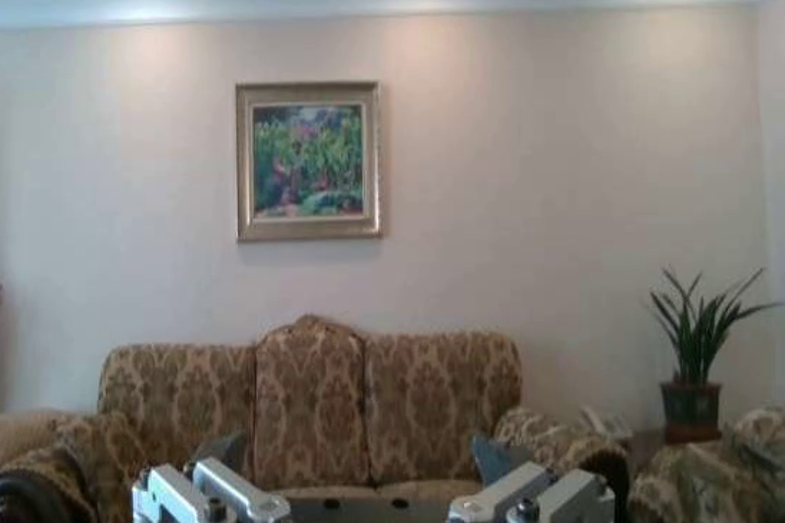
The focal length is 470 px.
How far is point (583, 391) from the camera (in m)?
2.62
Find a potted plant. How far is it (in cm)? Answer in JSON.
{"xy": [699, 357], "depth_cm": 239.5}
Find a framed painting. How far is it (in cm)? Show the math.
Location: (307, 159)
Endpoints: (236, 162), (379, 159)
Span in pixels = sqrt((379 - 236)^2 + (162 - 159)^2) = 143 px
Actual span ≈ 81.1 cm
Distance = focal length * actual span / span in pixels = 470 * 81.1 / 143 = 266.6 cm
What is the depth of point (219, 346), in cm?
235.0
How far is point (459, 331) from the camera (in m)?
2.63
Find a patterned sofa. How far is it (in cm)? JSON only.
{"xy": [298, 430], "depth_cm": 224.0}
